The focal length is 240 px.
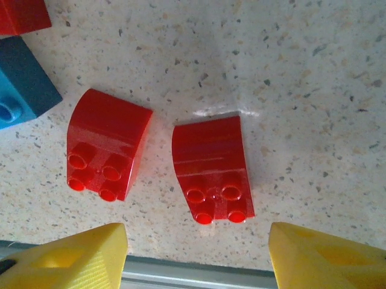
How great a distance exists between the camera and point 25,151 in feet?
0.462

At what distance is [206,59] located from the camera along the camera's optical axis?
9.5cm

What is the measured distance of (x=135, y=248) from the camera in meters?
0.185

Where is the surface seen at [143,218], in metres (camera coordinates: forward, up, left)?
(0.161, -0.049, 0.034)

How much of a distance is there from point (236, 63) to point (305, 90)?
0.031 m

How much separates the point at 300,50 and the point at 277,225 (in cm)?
6.6

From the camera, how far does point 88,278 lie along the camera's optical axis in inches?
2.46

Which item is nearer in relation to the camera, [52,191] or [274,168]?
[274,168]

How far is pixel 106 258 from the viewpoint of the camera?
0.074 m

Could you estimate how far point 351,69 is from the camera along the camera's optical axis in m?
0.089

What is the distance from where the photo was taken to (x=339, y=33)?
8.3cm

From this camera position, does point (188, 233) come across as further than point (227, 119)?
Yes

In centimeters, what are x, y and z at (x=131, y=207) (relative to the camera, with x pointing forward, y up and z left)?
(15.6, -4.0, 4.1)

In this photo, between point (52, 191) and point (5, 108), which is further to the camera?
point (52, 191)

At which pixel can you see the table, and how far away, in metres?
(302,90), 0.096 metres

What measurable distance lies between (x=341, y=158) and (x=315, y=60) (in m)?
0.051

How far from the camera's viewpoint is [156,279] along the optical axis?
0.686 ft

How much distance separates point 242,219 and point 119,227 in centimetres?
6.0

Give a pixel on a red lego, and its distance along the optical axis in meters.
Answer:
[212,171], 0.102 meters
